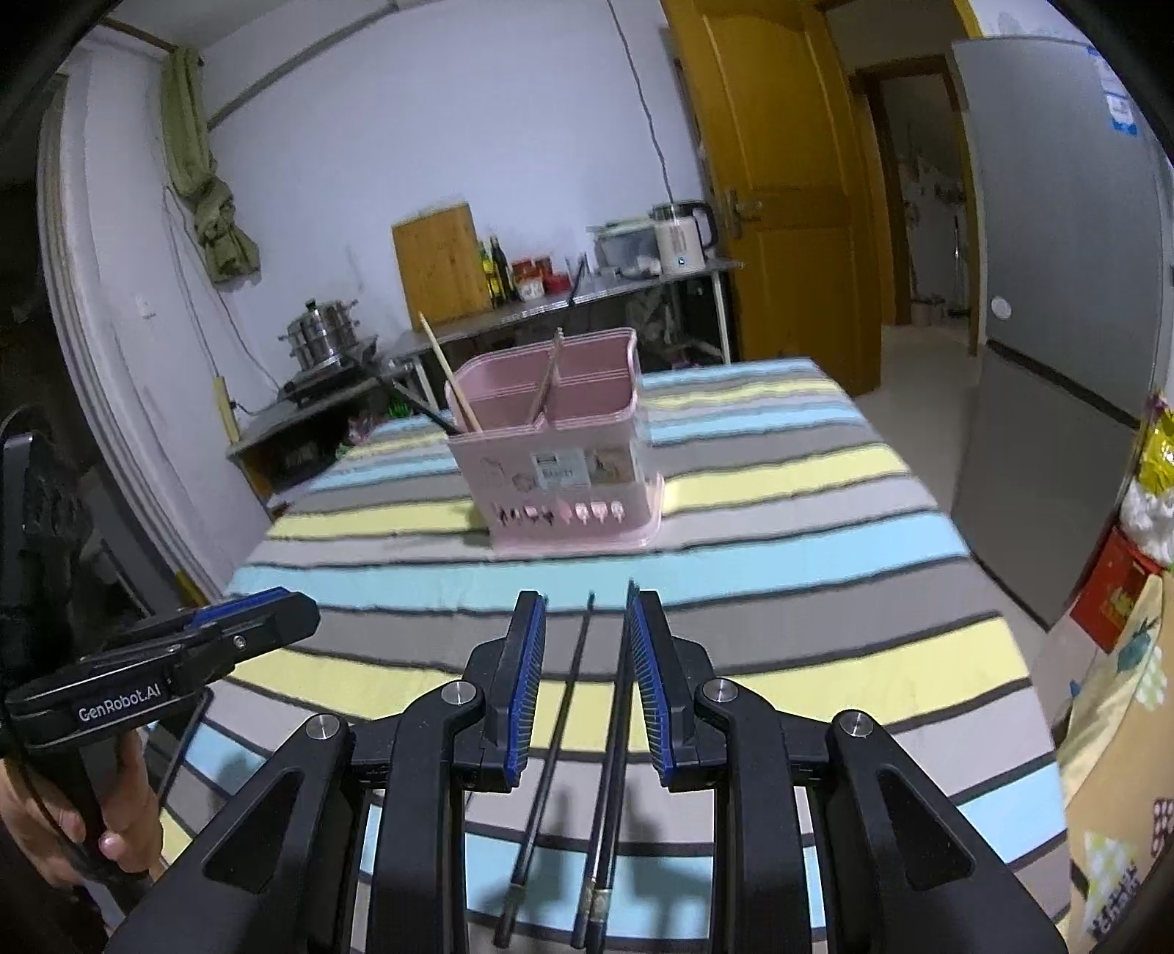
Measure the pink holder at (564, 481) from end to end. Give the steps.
Real size ≈ 17.6 cm
Endpoints: (533, 345), (572, 552)
Apparent size = sqrt((572 - 533)^2 + (552 - 345)^2) = 211 px
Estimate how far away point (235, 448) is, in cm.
117.0
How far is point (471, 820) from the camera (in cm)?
18.9
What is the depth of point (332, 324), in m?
1.259
